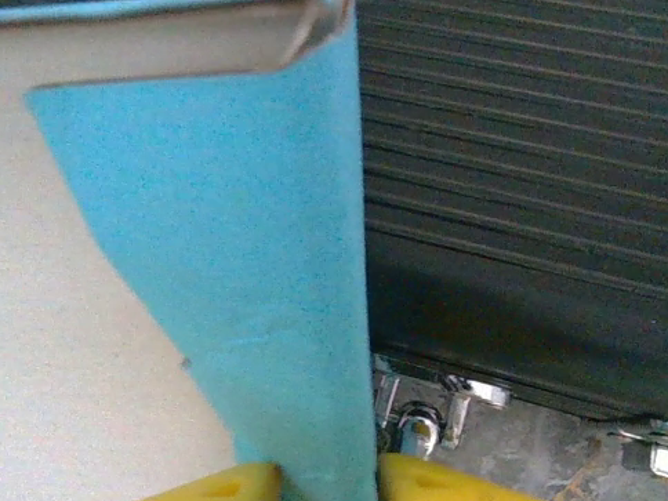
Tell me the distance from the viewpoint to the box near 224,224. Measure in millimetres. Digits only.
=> 71
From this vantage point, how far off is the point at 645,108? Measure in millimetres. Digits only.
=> 93
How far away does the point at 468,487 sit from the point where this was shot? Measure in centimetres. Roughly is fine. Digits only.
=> 8
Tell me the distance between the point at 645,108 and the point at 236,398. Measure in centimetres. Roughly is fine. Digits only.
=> 8
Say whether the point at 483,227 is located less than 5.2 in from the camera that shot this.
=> Yep
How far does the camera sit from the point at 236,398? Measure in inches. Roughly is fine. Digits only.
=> 3
